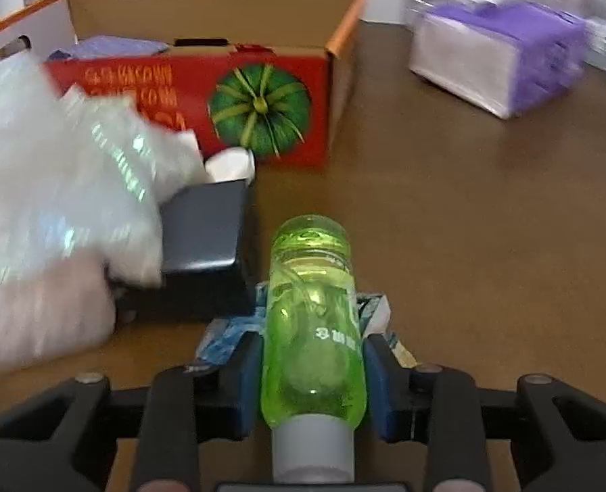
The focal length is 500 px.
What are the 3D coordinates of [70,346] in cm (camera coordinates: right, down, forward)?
(-9.1, 4.0, 18.0)

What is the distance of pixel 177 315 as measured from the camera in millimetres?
185

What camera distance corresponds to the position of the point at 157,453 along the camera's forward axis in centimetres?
6.6

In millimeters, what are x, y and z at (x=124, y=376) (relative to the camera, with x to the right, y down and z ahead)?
(-67, 49, 176)

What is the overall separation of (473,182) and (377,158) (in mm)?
58

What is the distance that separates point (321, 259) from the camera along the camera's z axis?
0.149 meters

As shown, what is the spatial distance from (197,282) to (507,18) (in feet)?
0.968

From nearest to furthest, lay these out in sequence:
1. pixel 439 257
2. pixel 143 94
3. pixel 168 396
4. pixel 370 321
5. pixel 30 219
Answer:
pixel 168 396 < pixel 30 219 < pixel 370 321 < pixel 439 257 < pixel 143 94

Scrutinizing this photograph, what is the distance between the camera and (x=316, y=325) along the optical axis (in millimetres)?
128

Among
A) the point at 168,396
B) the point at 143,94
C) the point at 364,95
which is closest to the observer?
the point at 168,396

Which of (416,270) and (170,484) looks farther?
(416,270)

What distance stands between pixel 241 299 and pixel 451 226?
0.393ft

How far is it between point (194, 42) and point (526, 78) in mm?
312

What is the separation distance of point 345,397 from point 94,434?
0.061 metres

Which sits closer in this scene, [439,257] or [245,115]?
[439,257]

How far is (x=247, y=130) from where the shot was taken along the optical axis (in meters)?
0.272

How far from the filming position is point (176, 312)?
0.600 ft

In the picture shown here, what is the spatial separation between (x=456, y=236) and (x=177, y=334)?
138 millimetres

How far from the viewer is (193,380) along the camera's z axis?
92 millimetres

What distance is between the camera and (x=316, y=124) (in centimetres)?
26.2

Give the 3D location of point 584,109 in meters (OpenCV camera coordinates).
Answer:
(0.235, -0.112, 0.361)

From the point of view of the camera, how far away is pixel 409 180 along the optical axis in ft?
0.904

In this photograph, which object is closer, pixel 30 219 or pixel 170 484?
pixel 170 484
